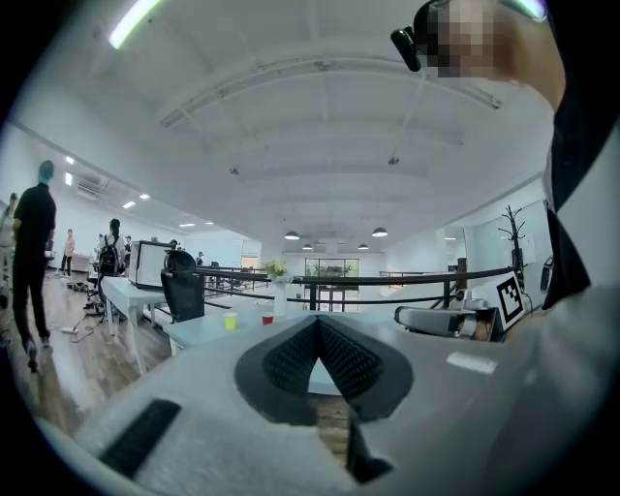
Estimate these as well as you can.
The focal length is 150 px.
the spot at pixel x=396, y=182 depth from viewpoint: 3.63 m
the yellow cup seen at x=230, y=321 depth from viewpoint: 0.65 m
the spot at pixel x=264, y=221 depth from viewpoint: 5.56 m
